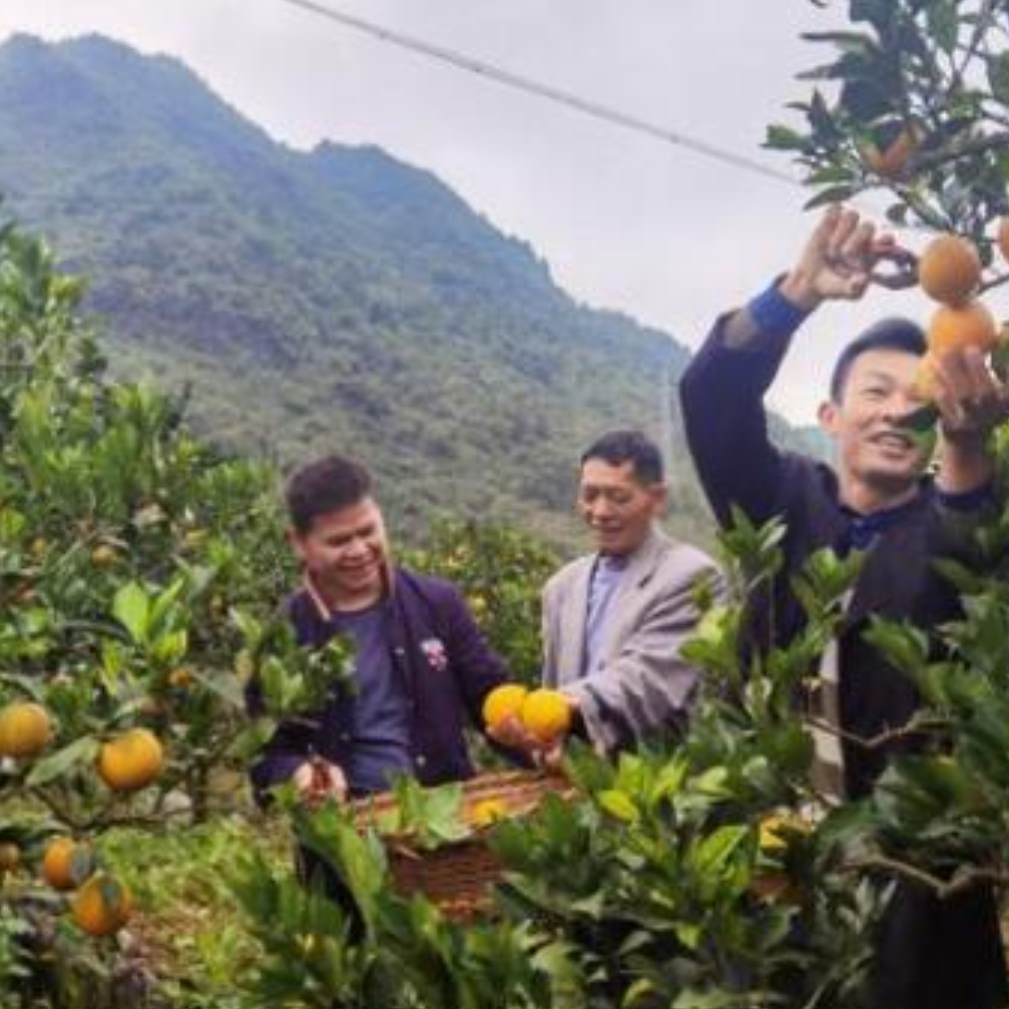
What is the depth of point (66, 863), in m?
1.74
